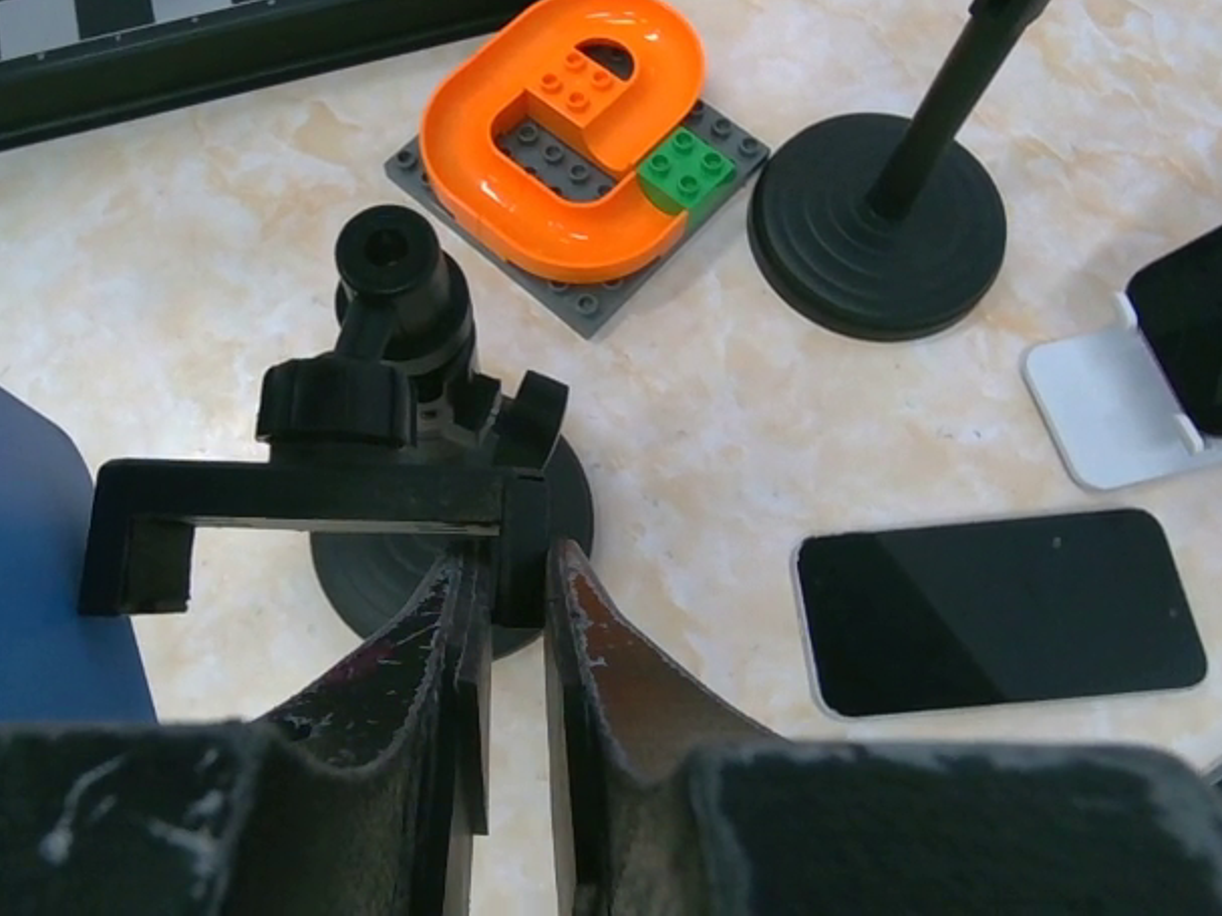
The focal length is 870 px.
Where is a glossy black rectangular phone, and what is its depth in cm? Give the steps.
Position in the image: (999, 613)
Edges: (808, 629), (1183, 595)
Size in the image = √((1183 - 808)² + (629 - 595)²) = 377 px
Real size ≈ 14.5 cm
Depth = focal length × real size / size in the image = 870 × 14.5 / 377 = 33.5 cm
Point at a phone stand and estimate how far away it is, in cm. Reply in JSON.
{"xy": [1128, 441], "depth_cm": 35.4}
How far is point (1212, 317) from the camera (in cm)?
30.7
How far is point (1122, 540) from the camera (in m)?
0.338
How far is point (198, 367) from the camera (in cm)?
38.1
